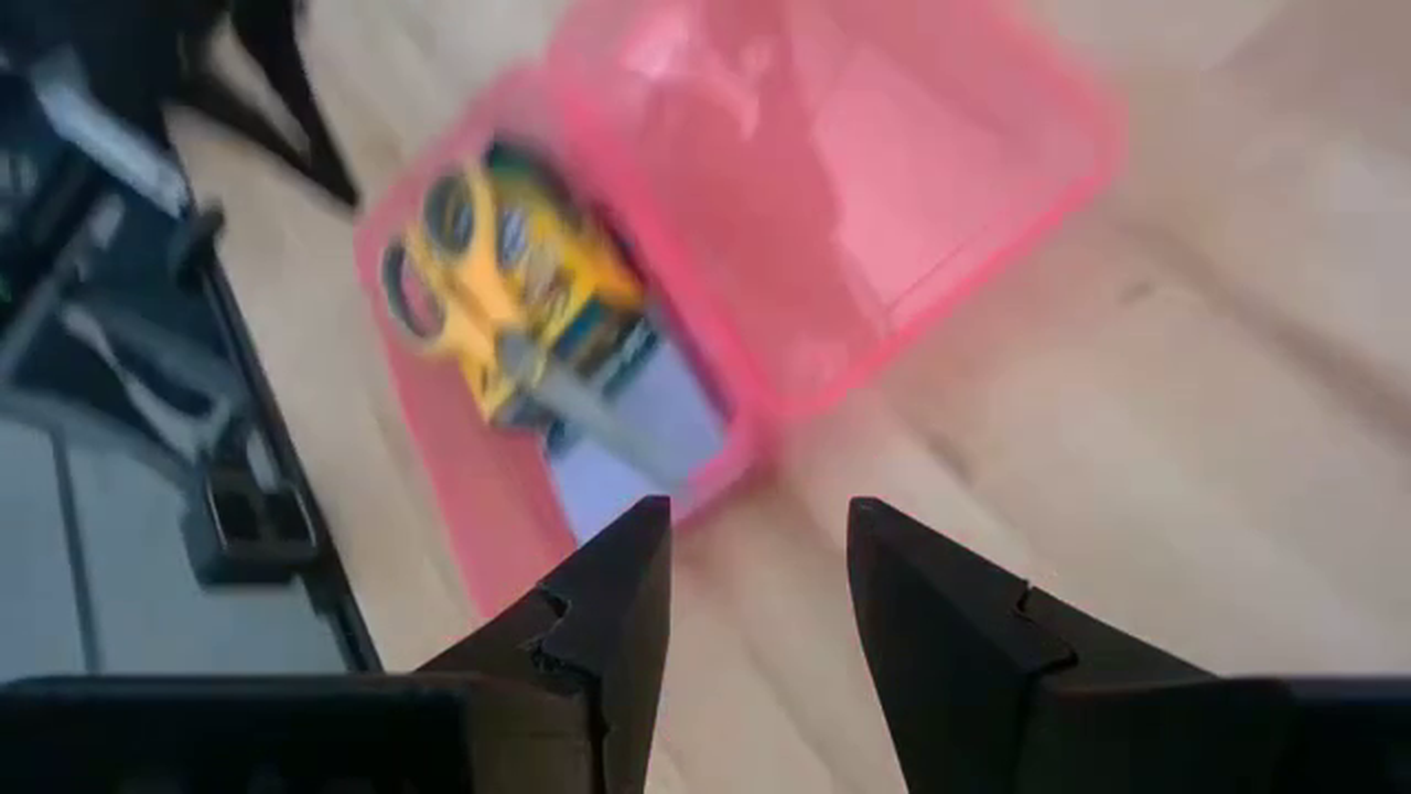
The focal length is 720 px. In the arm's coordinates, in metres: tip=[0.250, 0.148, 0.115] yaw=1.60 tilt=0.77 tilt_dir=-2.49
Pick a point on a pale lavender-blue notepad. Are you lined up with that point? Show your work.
Pale lavender-blue notepad: at (640, 431)
Spot straight below the gripper: (946, 550)
Error right in the picture ~ -0.106 m
Error up in the picture ~ 0.045 m
Picture right, in the arm's axes = (cos(yaw), sin(yaw)) = (cos(1.60), sin(1.60)) = (-0.029, 1.000)
Picture up, in the arm's axes = (-sin(yaw), cos(yaw)) = (-1.000, -0.029)
Move = error right * picture right + error up * picture up = -0.106 * (-0.029, 1.000) + 0.045 * (-1.000, -0.029) = (-0.042, -0.107) m
New position = tip + move = (0.250, 0.148) + (-0.042, -0.107) = (0.208, 0.041) m
Length of the move = sqrt((-0.042)**2 + (-0.107)**2) = 0.115 m
Lined up (within 0.02 m)? 0.115 >= 0.02, so no
